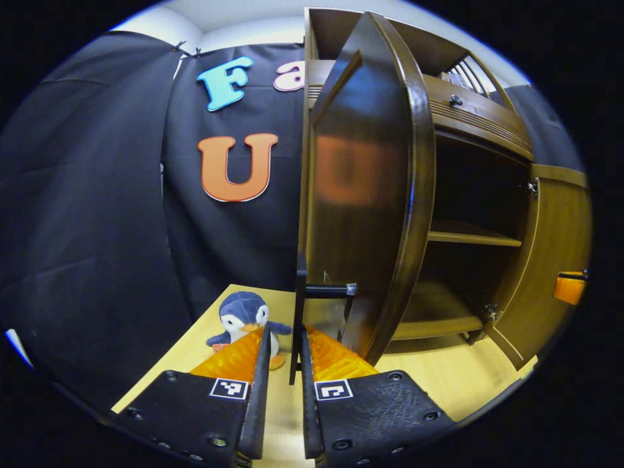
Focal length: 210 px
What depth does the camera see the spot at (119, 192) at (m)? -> 0.411m
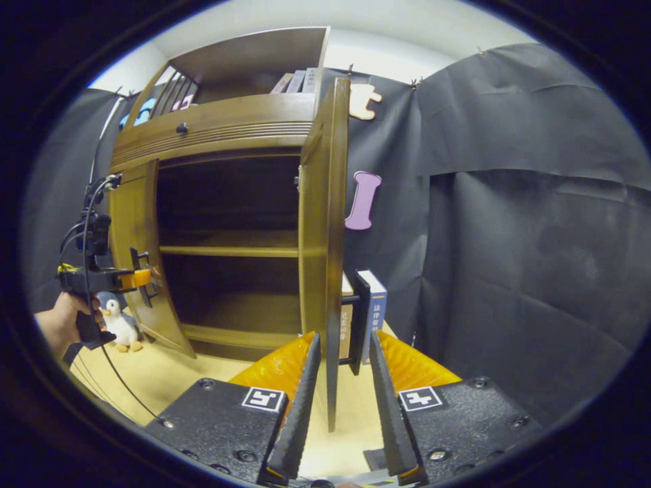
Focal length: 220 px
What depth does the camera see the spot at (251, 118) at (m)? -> 0.347m
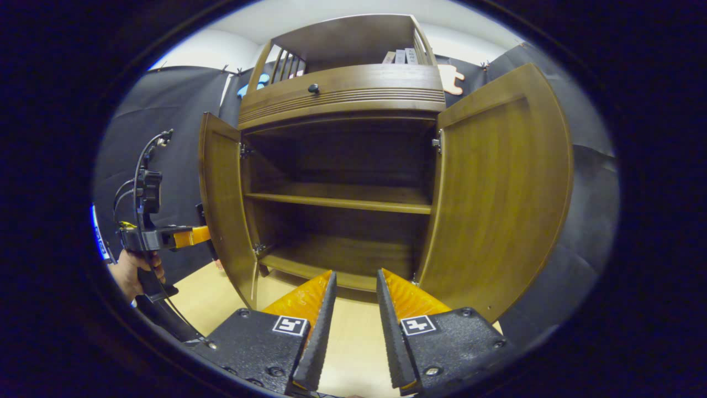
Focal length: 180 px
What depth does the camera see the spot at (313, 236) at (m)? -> 0.799m
